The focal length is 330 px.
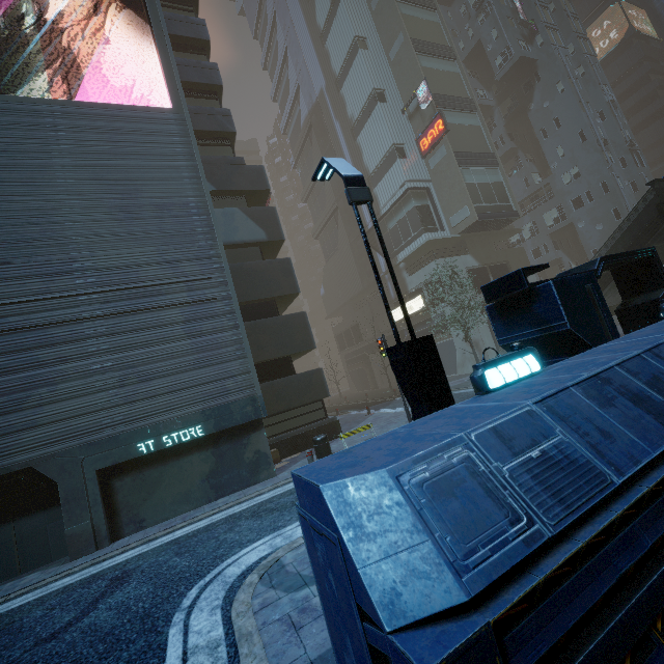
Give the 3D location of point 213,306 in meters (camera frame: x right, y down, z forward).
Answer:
(-4.43, -0.95, 12.39)

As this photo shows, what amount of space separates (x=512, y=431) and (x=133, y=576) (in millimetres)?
8375

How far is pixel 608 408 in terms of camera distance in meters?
3.52

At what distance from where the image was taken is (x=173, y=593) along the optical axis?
19.2 ft

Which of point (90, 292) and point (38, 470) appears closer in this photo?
point (38, 470)

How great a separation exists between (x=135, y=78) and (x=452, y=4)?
1656 inches

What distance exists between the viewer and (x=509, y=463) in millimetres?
2844

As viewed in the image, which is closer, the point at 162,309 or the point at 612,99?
the point at 162,309

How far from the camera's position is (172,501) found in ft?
35.0

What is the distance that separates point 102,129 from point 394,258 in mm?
25947

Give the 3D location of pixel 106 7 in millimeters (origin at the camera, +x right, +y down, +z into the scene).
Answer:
(-21198, -30457, 31188)

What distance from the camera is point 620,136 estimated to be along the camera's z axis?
36.5m

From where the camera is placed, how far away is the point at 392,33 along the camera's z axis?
1252 inches

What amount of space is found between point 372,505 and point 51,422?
11.3m

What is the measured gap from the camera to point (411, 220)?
31266mm

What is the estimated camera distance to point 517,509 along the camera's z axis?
2.54m

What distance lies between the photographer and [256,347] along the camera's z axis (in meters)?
15.7

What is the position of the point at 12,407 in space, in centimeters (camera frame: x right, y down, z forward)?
(-918, 216, 955)

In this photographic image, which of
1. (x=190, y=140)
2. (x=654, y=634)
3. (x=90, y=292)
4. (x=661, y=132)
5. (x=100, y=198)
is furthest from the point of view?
(x=661, y=132)

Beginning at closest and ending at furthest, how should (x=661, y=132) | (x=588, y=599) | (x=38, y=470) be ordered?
(x=588, y=599)
(x=38, y=470)
(x=661, y=132)

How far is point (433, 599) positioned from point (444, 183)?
3310 centimetres

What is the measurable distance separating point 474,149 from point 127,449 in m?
34.8

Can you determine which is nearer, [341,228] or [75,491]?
[75,491]
